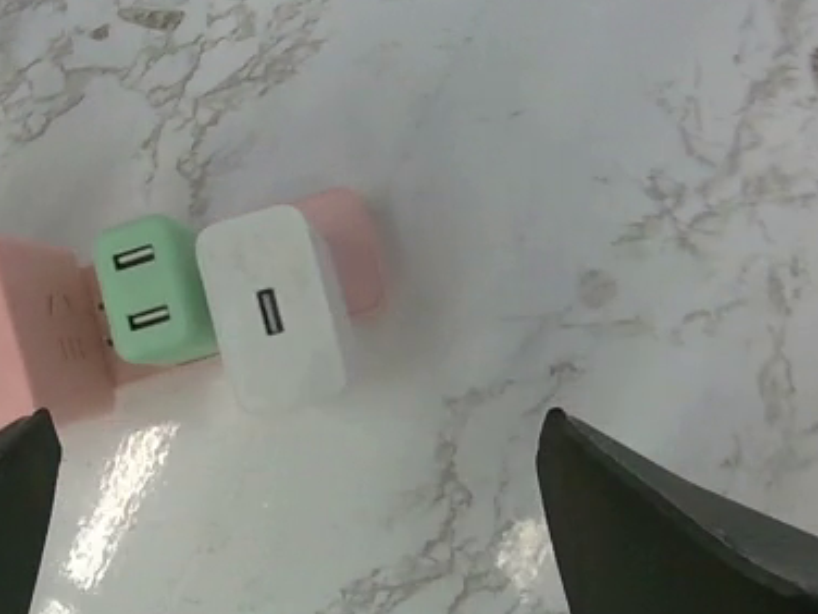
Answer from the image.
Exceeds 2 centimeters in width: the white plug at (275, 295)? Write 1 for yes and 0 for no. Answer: 1
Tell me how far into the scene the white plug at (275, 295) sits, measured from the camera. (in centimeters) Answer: 23 centimeters
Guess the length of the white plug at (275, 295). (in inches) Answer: 2 inches
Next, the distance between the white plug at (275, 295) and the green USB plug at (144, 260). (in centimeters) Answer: 4 centimeters
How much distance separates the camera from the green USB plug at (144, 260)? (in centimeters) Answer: 24 centimeters
